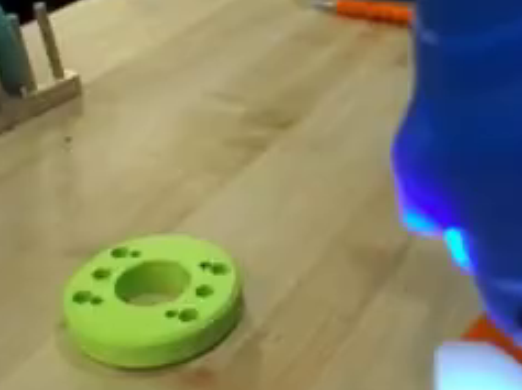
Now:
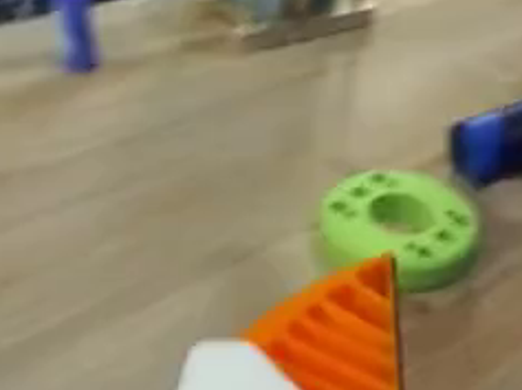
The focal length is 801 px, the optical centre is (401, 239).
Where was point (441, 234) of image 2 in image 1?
[200, 290]
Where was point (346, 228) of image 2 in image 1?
[97, 316]
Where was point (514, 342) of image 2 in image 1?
[306, 375]
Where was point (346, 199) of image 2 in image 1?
[89, 285]
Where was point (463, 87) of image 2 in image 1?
[192, 131]
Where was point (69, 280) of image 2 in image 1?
out of view
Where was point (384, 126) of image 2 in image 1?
[118, 195]
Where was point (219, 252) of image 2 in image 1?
out of view
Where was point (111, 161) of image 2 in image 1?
out of view
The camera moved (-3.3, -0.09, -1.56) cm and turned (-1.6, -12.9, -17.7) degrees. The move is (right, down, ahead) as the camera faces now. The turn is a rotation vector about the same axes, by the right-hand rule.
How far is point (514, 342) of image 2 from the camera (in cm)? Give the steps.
Match in image 1: (306, 375)
Lens distortion: small
With the camera's turn undone = (306, 375) rotated by (1.6, 12.9, 17.7) degrees = (451, 344)
Parallax in x = 451 − 514 = -63 px
Pixels from centre = 451 − 401 = 50 px
Depth = (focal length × move right − pixels from centre × move ahead) / parallax = (801 × (-3.3) − 50 × (-1.56)) / (-63) = (-2643.3 − (-78)) / (-63) = -2565.3 / (-63) = 40.7 cm
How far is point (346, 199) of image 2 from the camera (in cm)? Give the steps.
Match in image 1: (89, 285)
Lens distortion: small
With the camera's turn undone = (89, 285) rotated by (1.6, 12.9, 17.7) degrees = (284, 196)
Parallax in x = 284 − 346 = -62 px
Pixels from centre = 284 − 401 = -117 px
Depth = (focal length × move right − pixels from centre × move ahead) / parallax = (801 × (-3.3) − (-117) × (-1.56)) / (-62) = (-2643.3 − 182.52) / (-62) = -2825.82 / (-62) = 45.6 cm
